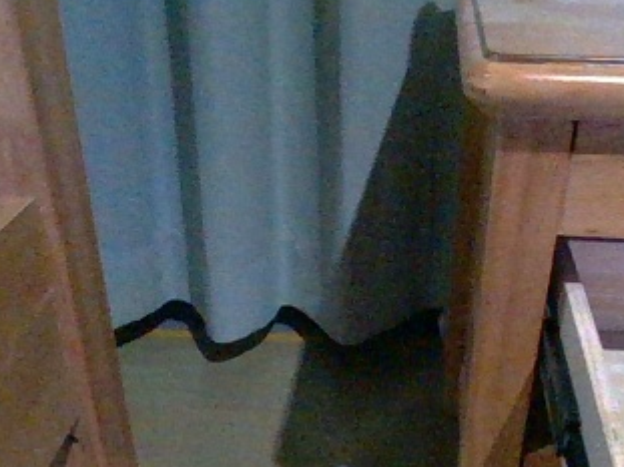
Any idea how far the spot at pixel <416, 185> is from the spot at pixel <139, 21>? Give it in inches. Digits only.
13.4
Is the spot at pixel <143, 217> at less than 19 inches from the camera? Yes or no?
no
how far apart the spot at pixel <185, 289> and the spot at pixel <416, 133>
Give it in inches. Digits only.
14.6
